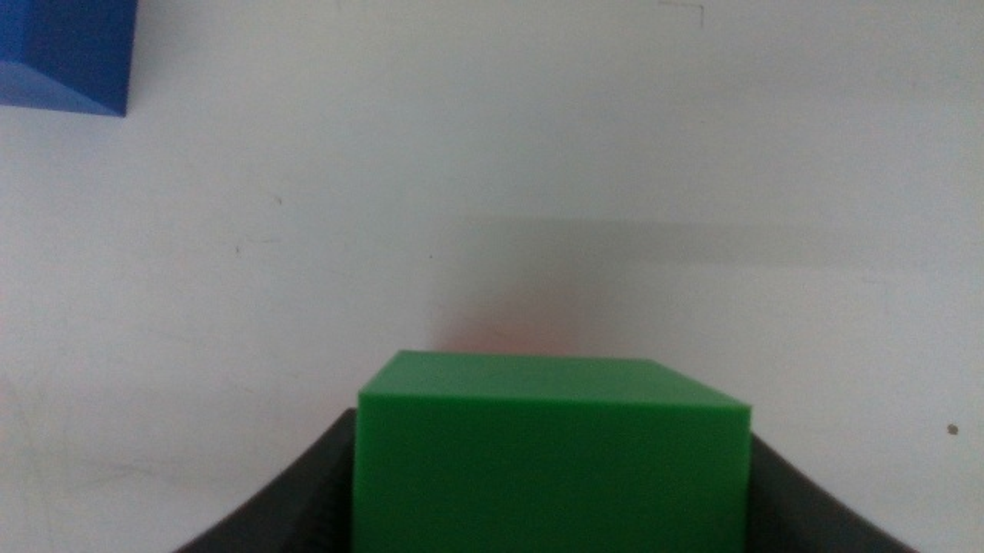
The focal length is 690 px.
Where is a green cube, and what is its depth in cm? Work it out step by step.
Pixel: (531, 453)
Edges: (355, 452), (749, 452)
Span in pixels = 749 − 355 = 394 px
Real span ≈ 5.5 cm
Distance from the camera = focal length × real span / span in pixels = 690 × 5.5 / 394 = 9.6 cm
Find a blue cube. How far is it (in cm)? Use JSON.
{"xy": [66, 37], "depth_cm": 18.6}
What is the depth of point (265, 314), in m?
0.213
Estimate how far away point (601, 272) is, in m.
0.217
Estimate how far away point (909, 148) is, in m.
0.223
